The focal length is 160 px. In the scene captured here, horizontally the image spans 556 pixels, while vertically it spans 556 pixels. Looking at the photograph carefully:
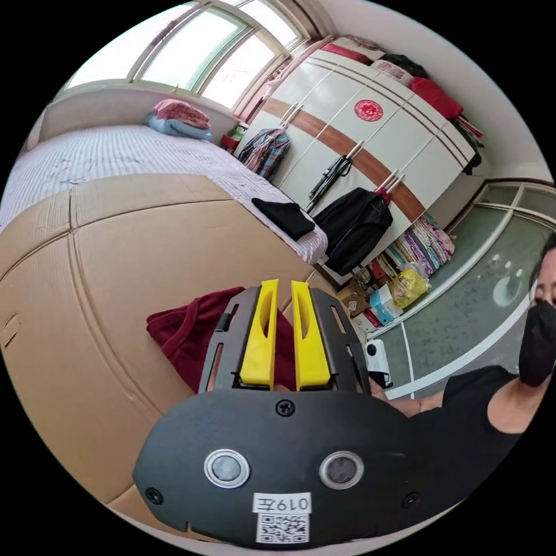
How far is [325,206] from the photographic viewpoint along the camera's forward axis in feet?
9.291

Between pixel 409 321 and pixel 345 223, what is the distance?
6.900 feet

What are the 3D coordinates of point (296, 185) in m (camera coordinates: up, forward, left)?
(1.928, 2.909, -0.289)

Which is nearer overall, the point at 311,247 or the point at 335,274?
the point at 311,247

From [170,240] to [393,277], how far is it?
354.0cm

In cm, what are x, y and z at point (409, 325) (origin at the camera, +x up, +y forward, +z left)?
(-75.3, 229.7, -225.6)

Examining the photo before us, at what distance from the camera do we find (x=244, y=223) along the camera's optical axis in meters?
0.971

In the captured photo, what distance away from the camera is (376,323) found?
2.917 metres

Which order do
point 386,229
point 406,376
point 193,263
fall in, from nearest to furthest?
point 193,263 → point 406,376 → point 386,229

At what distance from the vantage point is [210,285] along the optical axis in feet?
1.812

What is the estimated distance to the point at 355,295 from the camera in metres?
2.885

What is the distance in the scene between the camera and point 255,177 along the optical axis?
6.149 feet

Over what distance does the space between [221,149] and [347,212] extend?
7.855ft

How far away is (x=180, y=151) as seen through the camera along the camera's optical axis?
1.266 metres

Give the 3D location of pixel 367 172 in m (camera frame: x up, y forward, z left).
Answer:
(1.915, 2.221, -1.488)

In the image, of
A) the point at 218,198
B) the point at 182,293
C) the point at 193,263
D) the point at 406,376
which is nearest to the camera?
the point at 182,293

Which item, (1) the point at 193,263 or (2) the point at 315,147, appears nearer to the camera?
(1) the point at 193,263

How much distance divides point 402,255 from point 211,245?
3.281 meters

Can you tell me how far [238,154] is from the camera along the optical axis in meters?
2.786

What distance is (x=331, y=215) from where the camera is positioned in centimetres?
264.0

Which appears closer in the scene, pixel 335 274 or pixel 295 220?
pixel 295 220

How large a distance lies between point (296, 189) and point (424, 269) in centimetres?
295.2

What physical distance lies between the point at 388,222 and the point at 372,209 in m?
0.340
